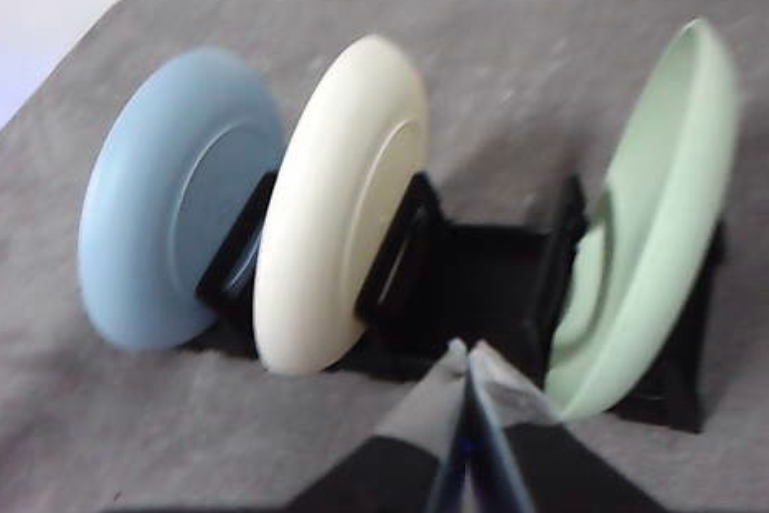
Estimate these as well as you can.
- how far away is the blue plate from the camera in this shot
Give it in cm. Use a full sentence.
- Measured from the camera, the blue plate is 42.7 cm away.
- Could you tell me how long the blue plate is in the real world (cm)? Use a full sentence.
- At its longest, the blue plate measures roughly 18.3 cm.
